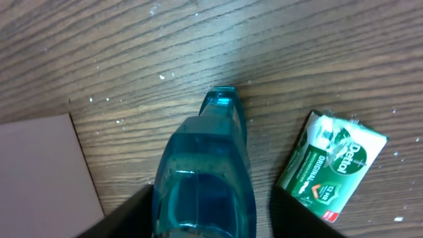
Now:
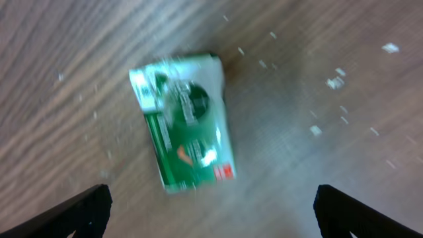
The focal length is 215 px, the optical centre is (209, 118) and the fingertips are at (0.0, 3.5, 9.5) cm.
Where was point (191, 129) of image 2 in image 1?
[337, 177]
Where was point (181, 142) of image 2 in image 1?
[322, 181]
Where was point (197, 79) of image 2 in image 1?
[366, 148]
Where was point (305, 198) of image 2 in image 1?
out of view
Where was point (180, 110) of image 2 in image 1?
[340, 161]
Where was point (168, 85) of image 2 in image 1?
[345, 140]
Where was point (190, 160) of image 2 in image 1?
[317, 195]
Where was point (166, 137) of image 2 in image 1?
[315, 171]
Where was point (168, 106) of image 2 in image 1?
[335, 154]
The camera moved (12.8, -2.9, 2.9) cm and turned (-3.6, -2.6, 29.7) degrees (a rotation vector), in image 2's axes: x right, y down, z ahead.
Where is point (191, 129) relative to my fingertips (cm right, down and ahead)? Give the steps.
In image 1: (337, 177)
Lens distortion: small
Without the rotation = (337, 177) rotated by (3.6, 2.6, -29.7) degrees = (359, 90)
Shift in x = 359 - 191 = 168 px
Pixels from centre = 359 - 209 = 150 px
Depth = (focal length * move right - pixels from centre * move ahead) / shift = (215 * 12.8 - 150 * 2.9) / 168 = (2752 - 435) / 168 = 2317 / 168 = 13.8 cm
Right of the camera = (x - centre x) * depth / focal length = (191 - 209) * 13.8 / 215 = -1.2 cm
Down from the camera = (y - centre y) * depth / focal length = (129 - 118) * 13.8 / 215 = 0.7 cm
From the fingertips = (right, down, depth) - fingertips = (-1.2, 0.7, 13.8) - (0.0, 3.5, 9.5) = (-1.2, -2.8, 4.3) cm
Would the fingertips close on that exact spot? no
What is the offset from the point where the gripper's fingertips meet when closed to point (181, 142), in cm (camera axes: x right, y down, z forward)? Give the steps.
In image 1: (322, 181)
Lens distortion: small
Without the rotation = (322, 181) rotated by (3.6, 2.6, -29.7) degrees = (347, 101)
Shift in x = 347 - 181 = 166 px
Pixels from centre = 347 - 209 = 138 px
Depth = (focal length * move right - pixels from centre * move ahead) / shift = (215 * 12.8 - 138 * 2.9) / 166 = (2752 - 400.2) / 166 = 2351.8 / 166 = 14.2 cm
Right of the camera = (x - centre x) * depth / focal length = (181 - 209) * 14.2 / 215 = -1.8 cm
Down from the camera = (y - centre y) * depth / focal length = (142 - 118) * 14.2 / 215 = 1.6 cm
From the fingertips = (right, down, depth) - fingertips = (-1.8, 1.6, 14.2) - (0.0, 3.5, 9.5) = (-1.8, -1.9, 4.7) cm
Would the fingertips close on that exact spot? no
